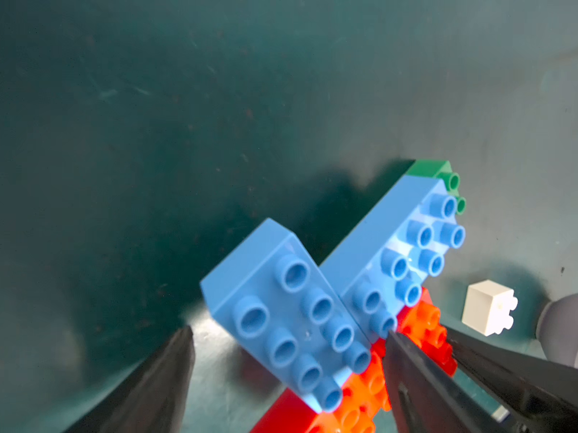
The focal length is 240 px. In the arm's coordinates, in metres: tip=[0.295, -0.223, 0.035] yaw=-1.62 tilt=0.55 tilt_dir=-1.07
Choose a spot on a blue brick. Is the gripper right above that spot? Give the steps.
Blue brick: pixel (270, 296)
Where the gripper would land: (291, 347)
Error right in the image ≈ -0.012 m
Error up in the image ≈ 0.029 m
Image right, in the arm's axes = (cos(yaw), sin(yaw)) = (cos(-1.62), sin(-1.62)) = (-0.049, -0.999)
Image up, in the arm's axes = (-sin(yaw), cos(yaw)) = (0.999, -0.049)
Move = error right × image right + error up × image up = -0.012 × (-0.049, -0.999) + 0.029 × (0.999, -0.049) = (0.030, 0.011) m
Goal = tip + move = (0.295, -0.223) + (0.030, 0.011) = (0.325, -0.212) m
Length of the move = √(0.030² + 0.011²) = 0.032 m
Lined up (within 0.02 m)? 0.032 ≥ 0.02, so no
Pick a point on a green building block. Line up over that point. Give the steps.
Green building block: pixel (424, 167)
Where the gripper would land: (291, 347)
Error right in the image ≈ 0.089 m
Error up in the image ≈ 0.064 m
Image right, in the arm's axes = (cos(yaw), sin(yaw)) = (cos(-1.62), sin(-1.62)) = (-0.049, -0.999)
Image up, in the arm's axes = (-sin(yaw), cos(yaw)) = (0.999, -0.049)
Move = error right × image right + error up × image up = 0.089 × (-0.049, -0.999) + 0.064 × (0.999, -0.049) = (0.060, -0.092) m
Goal = tip + move = (0.295, -0.223) + (0.060, -0.092) = (0.355, -0.315) m
Length of the move = √(0.060² + (-0.092)²) = 0.110 m
Lined up already (within 0.02 m)? 0.110 ≥ 0.02, so no
